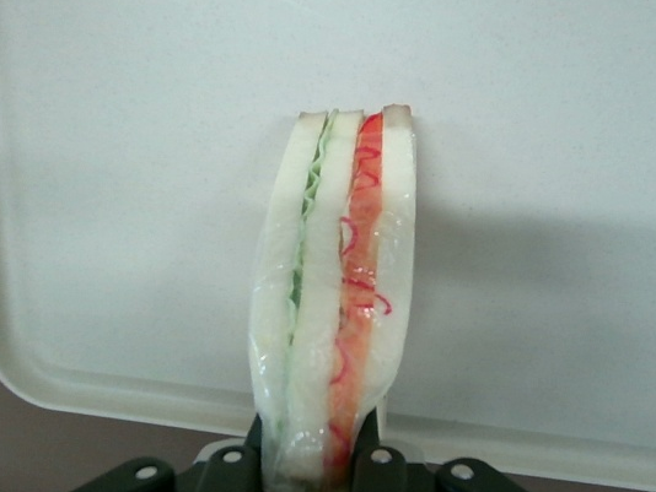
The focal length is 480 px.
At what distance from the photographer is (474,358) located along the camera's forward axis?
0.713 feet

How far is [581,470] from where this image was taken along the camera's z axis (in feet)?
0.72

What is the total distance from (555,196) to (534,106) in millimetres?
38

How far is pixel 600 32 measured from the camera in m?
0.18

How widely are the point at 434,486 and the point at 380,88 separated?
0.15 m

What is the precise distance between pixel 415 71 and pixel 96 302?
18.2 centimetres

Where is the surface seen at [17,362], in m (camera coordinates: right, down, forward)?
(-0.159, 0.060, 0.250)

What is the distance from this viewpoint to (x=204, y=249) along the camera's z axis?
8.75 inches

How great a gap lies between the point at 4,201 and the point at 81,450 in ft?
0.46

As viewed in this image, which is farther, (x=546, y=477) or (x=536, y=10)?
(x=546, y=477)

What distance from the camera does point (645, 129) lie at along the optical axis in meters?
0.18

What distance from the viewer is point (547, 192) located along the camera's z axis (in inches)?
7.64

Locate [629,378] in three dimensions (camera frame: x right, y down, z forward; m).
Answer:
(0.141, 0.062, 0.210)

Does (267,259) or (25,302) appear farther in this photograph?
(25,302)

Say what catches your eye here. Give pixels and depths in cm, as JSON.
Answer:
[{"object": "sandwich", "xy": [334, 322], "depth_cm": 13.0}]

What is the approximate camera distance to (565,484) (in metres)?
0.23

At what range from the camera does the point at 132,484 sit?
10.5cm
